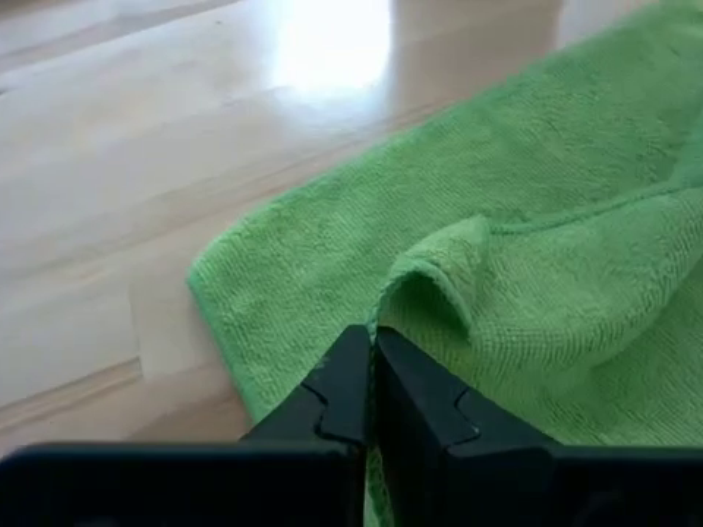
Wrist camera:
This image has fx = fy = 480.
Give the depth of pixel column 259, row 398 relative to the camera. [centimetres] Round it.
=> 17cm.
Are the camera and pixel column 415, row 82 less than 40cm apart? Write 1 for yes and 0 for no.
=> 1
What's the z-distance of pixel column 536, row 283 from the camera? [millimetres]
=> 171mm.
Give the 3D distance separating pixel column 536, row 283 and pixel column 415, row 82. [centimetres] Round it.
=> 13cm.
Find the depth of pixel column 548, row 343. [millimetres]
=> 156mm.
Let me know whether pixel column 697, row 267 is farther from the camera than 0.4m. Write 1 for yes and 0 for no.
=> 0
